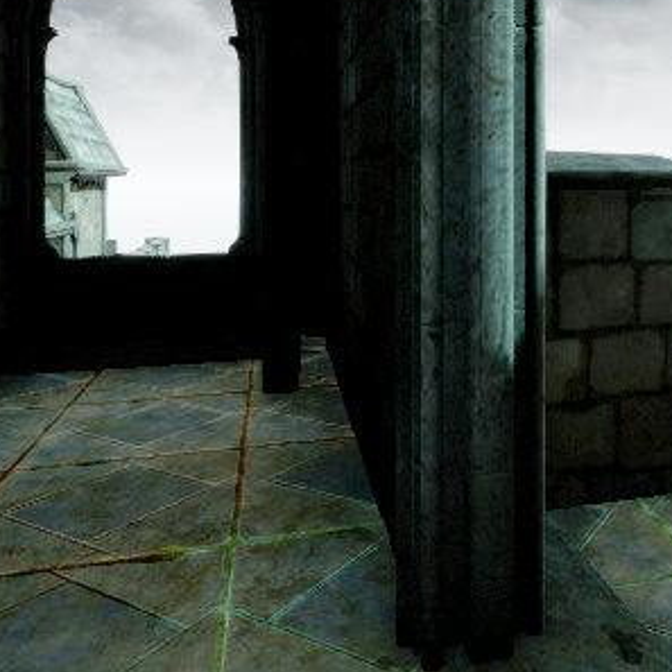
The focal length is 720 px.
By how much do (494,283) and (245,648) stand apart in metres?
1.51

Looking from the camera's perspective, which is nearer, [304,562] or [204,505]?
[304,562]

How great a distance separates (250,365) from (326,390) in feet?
3.67

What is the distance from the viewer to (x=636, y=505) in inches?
139

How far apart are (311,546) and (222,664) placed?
0.77m

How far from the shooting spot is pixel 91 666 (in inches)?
112

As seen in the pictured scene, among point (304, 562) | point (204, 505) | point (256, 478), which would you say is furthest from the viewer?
point (256, 478)

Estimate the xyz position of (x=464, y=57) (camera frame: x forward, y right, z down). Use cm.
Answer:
(218, 40, -88)

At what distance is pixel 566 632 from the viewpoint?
259cm

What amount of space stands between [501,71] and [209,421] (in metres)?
3.64

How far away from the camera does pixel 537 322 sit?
238cm

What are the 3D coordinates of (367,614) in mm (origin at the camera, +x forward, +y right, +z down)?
(2932, 147, 983)

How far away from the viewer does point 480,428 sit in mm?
2342

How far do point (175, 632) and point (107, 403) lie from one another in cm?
308

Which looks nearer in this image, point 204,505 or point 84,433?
point 204,505

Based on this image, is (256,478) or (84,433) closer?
(256,478)

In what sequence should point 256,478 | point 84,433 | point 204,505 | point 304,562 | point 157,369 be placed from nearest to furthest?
point 304,562 < point 204,505 < point 256,478 < point 84,433 < point 157,369

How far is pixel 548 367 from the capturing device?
3.44 m

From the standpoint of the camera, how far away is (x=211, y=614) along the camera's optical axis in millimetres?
3049

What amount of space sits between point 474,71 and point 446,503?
55.1 inches

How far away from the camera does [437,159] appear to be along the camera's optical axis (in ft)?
7.36

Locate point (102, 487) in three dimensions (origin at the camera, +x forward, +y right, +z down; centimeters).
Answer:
(430, -114, 72)

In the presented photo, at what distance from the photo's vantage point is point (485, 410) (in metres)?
2.33
